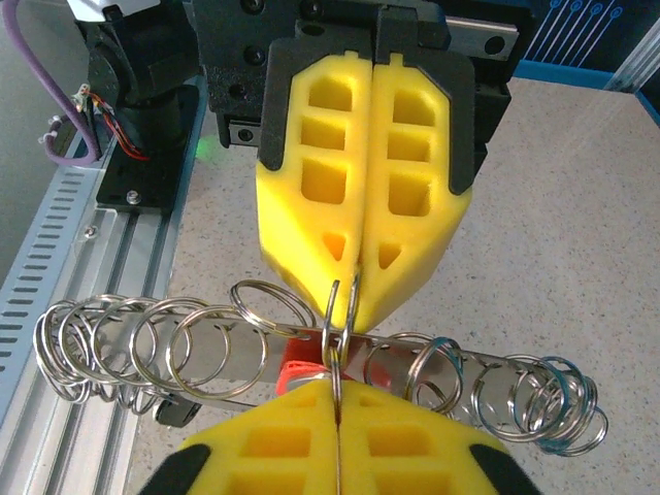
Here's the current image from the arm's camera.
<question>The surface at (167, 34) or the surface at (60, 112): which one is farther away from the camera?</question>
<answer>That would be the surface at (60, 112).</answer>
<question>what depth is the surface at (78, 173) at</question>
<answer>Around 40.6 cm.</answer>
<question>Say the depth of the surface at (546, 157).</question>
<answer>Looks like 55.5 cm.</answer>
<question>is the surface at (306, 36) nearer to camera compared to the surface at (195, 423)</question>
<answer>yes</answer>
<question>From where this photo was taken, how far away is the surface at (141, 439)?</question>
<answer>I'd estimate 28.6 cm.</answer>
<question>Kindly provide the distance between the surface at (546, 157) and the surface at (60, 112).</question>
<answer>It comes to 61.2 cm.</answer>
